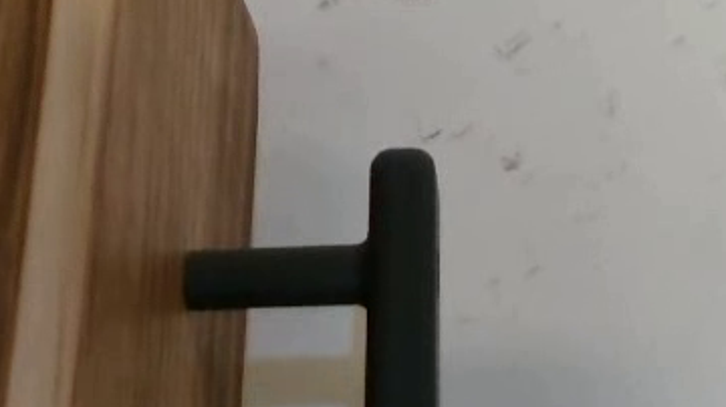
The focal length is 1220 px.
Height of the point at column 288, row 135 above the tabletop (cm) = 0
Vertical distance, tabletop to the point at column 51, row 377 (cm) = 13
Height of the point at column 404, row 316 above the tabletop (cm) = 7
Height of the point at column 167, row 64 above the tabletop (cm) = 9
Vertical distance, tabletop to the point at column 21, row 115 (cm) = 13
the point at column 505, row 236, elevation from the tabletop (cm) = 0
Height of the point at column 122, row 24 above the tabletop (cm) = 12
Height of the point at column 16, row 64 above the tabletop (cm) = 13
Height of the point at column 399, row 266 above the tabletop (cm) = 7
